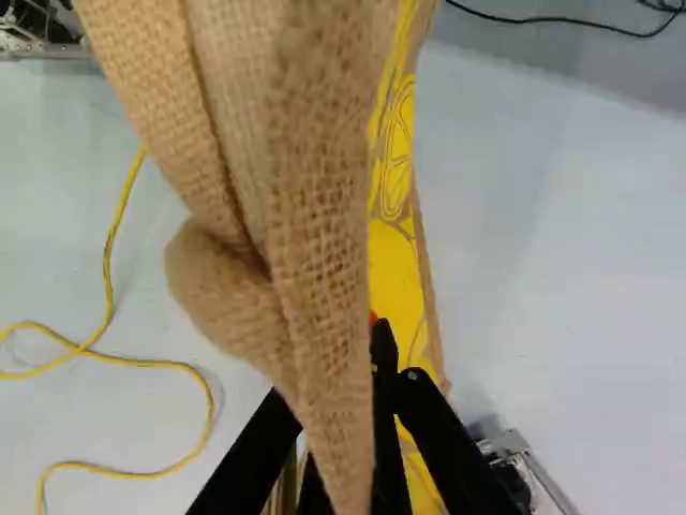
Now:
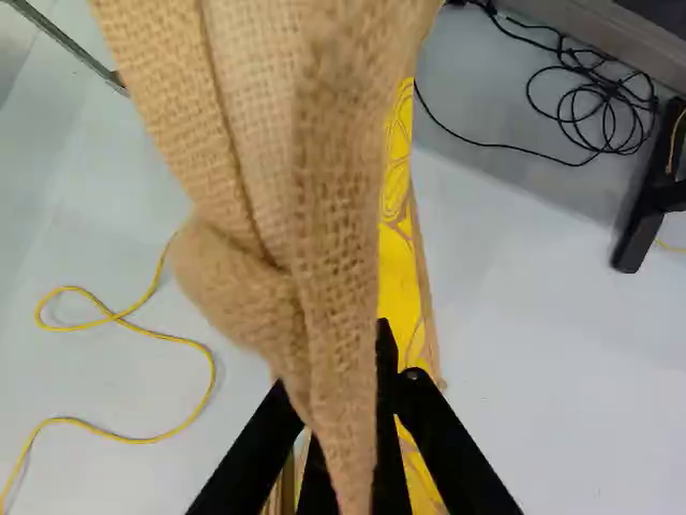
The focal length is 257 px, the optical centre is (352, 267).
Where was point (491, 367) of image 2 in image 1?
[552, 334]
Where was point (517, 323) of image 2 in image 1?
[583, 273]
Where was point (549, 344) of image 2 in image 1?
[626, 293]
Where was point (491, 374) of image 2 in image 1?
[553, 343]
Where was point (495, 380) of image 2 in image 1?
[559, 348]
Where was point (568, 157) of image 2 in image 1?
[635, 24]
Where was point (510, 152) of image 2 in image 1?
[556, 27]
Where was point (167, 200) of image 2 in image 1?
[94, 192]
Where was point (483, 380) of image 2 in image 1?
[544, 351]
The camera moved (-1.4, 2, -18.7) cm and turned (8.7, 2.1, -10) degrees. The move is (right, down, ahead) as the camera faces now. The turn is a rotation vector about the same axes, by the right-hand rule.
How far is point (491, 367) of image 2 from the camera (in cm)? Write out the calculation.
Same point in image 1: (552, 334)
Lens distortion: small
Without the rotation = (552, 334) rotated by (-8.7, -2.1, 10) degrees = (531, 410)
Parallax in y = 410 - 367 = 43 px
Pixels from centre = 410 - 267 = 143 px
Depth = (focal length * move down - pixels from centre * move ahead) / parallax = (257 * 2 - 143 * (-18.7)) / 43 = (514 - (-2674.1)) / 43 = 3188.1 / 43 = 74.1 cm
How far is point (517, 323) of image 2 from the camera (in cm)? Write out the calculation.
Same point in image 1: (583, 273)
Lens distortion: small
Without the rotation = (583, 273) rotated by (-8.7, -2.1, 10) degrees = (565, 351)
Parallax in x = 565 - 517 = 48 px
Pixels from centre = 565 - 352 = 213 px
Depth = (focal length * move right - pixels from centre * move ahead) / parallax = (257 * (-1.4) - 213 * (-18.7)) / 48 = (-359.8 - (-3983.1)) / 48 = 3623.3 / 48 = 75.5 cm
